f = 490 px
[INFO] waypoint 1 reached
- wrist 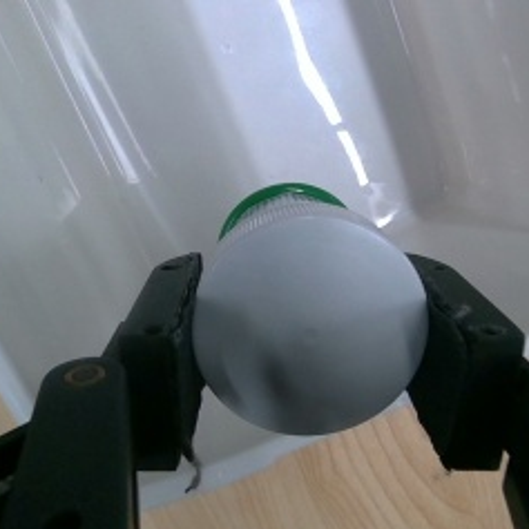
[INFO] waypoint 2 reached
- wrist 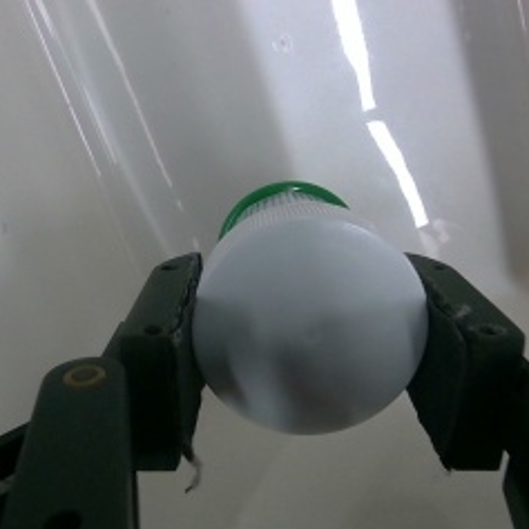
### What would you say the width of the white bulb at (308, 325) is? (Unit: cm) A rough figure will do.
4 centimeters.

